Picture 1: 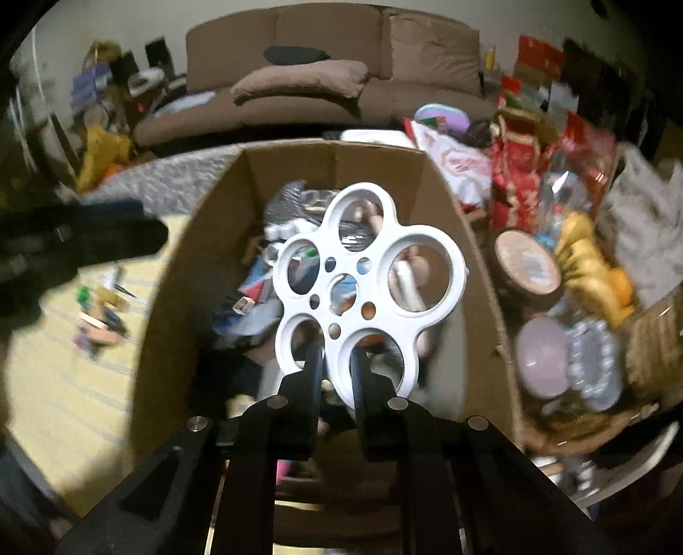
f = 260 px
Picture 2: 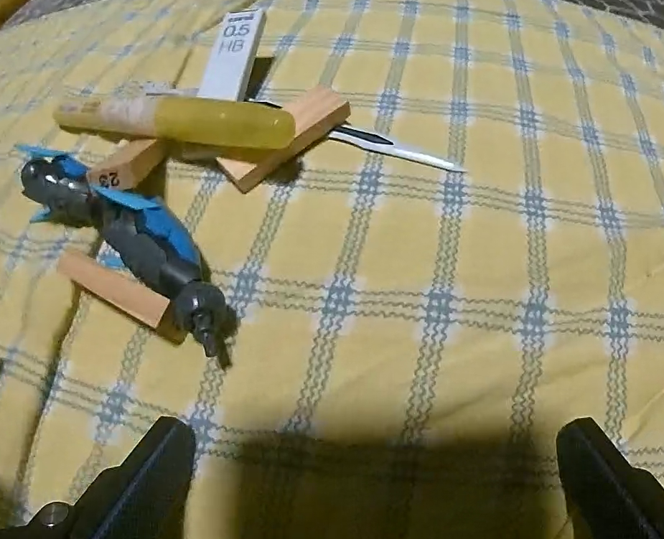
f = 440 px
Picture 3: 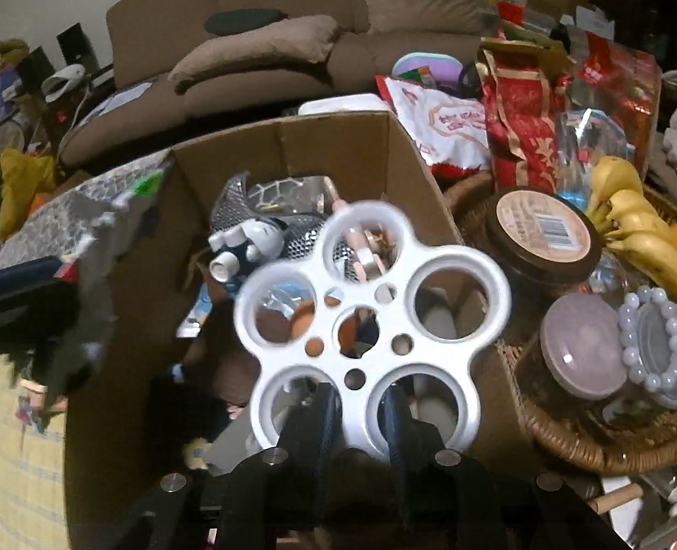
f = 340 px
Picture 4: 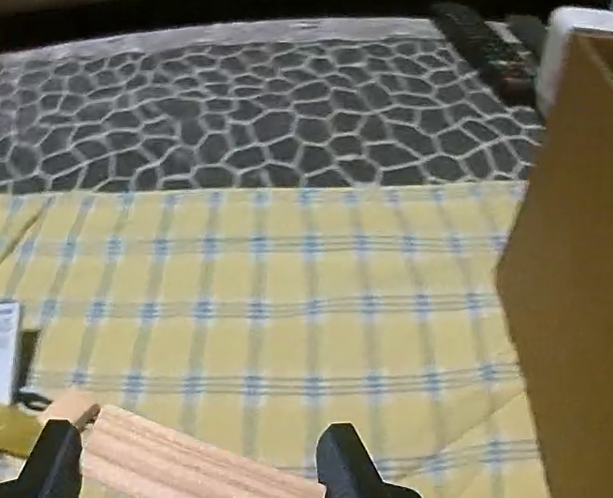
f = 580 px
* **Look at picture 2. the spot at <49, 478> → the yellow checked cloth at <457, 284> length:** 14cm.
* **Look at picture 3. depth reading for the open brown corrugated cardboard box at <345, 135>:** 26cm.
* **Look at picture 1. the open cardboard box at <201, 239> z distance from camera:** 18cm.
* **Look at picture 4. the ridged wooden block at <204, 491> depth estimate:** 11cm.
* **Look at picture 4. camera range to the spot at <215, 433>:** 25cm.
